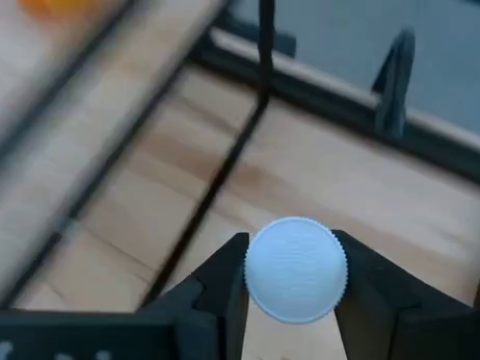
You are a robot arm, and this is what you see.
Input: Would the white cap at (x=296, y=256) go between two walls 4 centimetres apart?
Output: yep
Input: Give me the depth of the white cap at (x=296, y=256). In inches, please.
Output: 3.3
